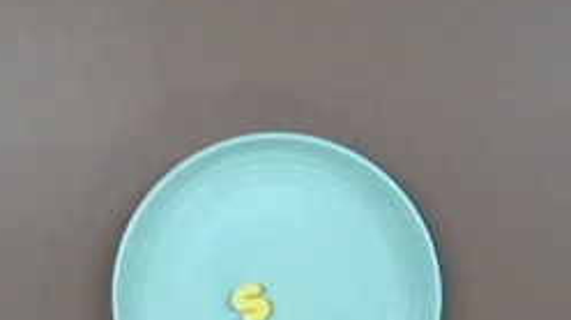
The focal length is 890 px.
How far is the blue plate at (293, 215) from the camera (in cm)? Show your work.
True span ≈ 19.8 cm
Opposite edges: (113, 296), (440, 296)
Span in the image = 440 - 113 = 327 px
Distance = focal length · true span / span in the image = 890 · 19.8 / 327 = 53.9 cm
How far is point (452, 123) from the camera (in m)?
0.55
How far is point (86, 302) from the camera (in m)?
0.57
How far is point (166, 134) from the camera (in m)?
0.56
